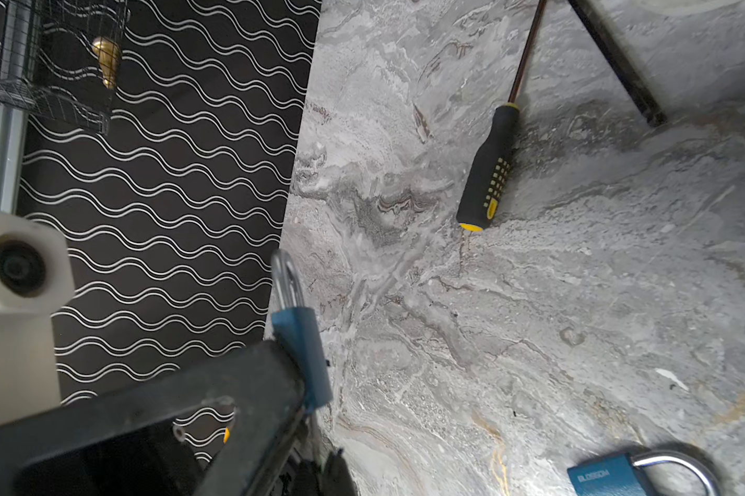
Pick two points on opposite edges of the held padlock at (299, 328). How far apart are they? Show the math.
Real span ≈ 1.1 cm
Edge pixels: (274, 335), (317, 325)
Span in the image = √((317 - 274)² + (335 - 325)²) = 44 px
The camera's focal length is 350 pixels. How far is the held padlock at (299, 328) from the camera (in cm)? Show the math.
Distance from the camera = focal length · real span / span in the image = 350 · 1.1 / 44 = 8.8 cm
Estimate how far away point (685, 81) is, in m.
0.201
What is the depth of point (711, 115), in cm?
19.1
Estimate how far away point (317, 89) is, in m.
0.572
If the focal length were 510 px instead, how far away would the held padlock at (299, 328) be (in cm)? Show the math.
Distance from the camera = focal length · real span / span in the image = 510 · 1.1 / 44 = 12.8 cm
